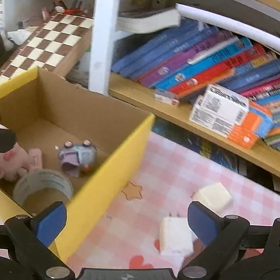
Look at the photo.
**Question:** What depth would a depth sensor at the camera report for the white plug block at column 175, row 236 in inches?
**Answer:** about 11.6 in

**Question:** I want the one farther from the camera, the purple toy car at column 77, row 156 or the pink plush at column 3, row 160.
**Answer:** the purple toy car

**Question:** How far apart, point to point, are the pink plush at column 3, row 160 and the white cube at column 213, row 196 in inches?
**Answer:** about 12.6 in

